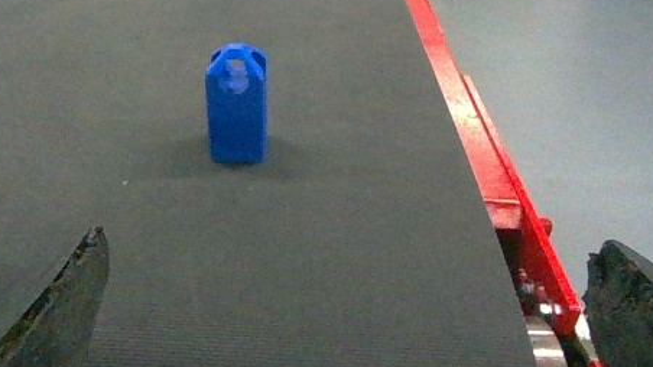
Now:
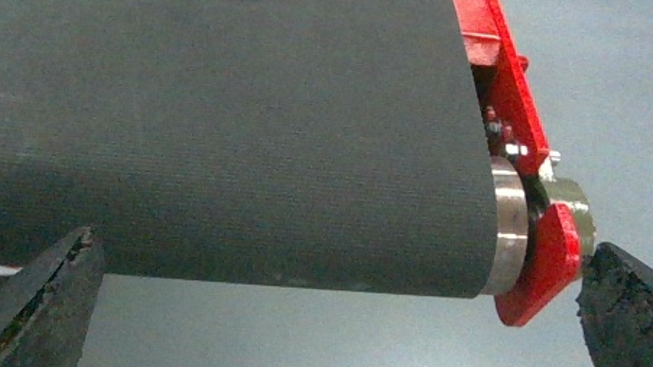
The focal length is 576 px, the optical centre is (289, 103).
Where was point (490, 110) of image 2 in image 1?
[522, 272]
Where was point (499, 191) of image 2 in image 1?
[537, 351]
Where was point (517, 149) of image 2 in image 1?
[551, 308]
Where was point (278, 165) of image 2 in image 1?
[324, 332]
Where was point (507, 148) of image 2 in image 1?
[541, 308]
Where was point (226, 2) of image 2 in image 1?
[269, 183]
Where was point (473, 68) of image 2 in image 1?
[498, 232]
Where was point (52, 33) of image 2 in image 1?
[119, 218]
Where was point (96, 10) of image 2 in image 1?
[156, 196]
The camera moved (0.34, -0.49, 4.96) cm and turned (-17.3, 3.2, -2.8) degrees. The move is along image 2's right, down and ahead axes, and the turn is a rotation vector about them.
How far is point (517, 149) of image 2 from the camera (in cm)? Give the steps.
Match in image 1: (551, 308)
Lens distortion: small
With the camera's turn undone = (551, 308) rotated by (17.3, -3.2, 2.8) degrees = (494, 134)
Disparity in x = 494 - 517 = -23 px
Pixels from centre = 494 - 289 = 205 px
Depth = (focal length · move right - pixels from centre · move ahead) / disparity = (576 · 0.34 - 205 · 4.96) / (-23) = (195.84 - 1016.8) / (-23) = -820.96 / (-23) = 35.7 cm
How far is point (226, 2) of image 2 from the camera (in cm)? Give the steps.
Match in image 1: (269, 183)
Lens distortion: small
With the camera's turn undone = (269, 183) rotated by (17.3, -3.2, 2.8) degrees = (237, 6)
Disparity in x = 237 - 226 = 11 px
Pixels from centre = 237 - 289 = -52 px
Depth = (focal length · move right - pixels from centre · move ahead) / disparity = (576 · 0.34 - (-52) · 4.96) / 11 = (195.84 - (-257.92)) / 11 = 453.76 / 11 = 41.3 cm
